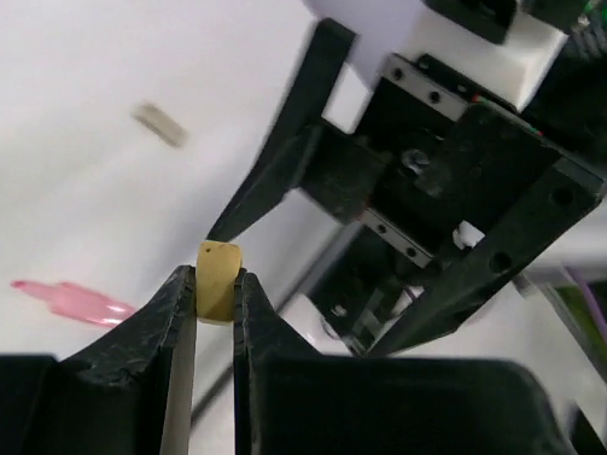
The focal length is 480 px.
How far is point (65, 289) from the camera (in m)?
0.404
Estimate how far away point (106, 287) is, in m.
0.430
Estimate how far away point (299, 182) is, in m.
0.284
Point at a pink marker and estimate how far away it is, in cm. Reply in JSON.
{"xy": [73, 301], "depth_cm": 40.3}
